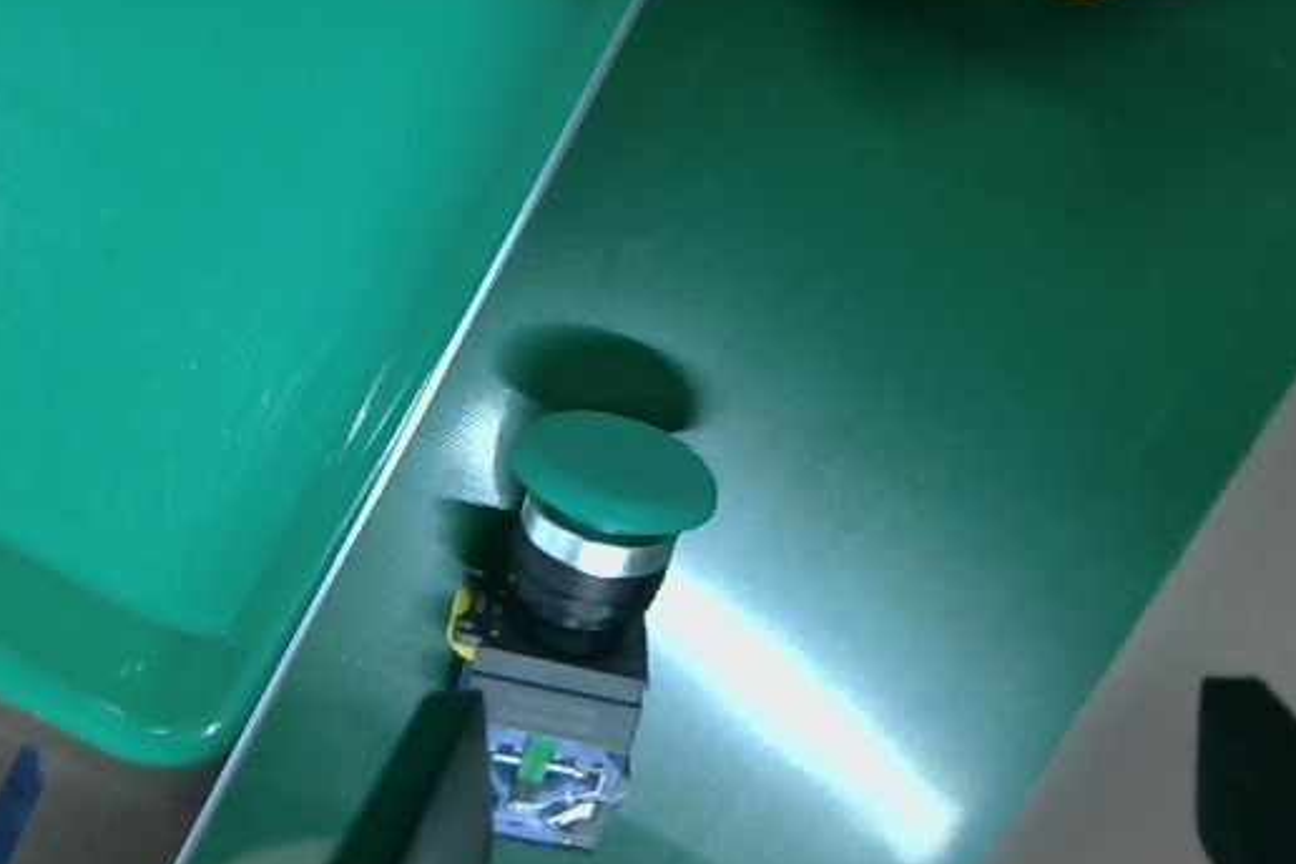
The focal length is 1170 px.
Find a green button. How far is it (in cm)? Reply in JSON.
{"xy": [606, 470], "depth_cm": 21.4}
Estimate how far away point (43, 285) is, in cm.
28.2
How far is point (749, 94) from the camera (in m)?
0.217
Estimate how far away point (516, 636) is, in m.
0.214
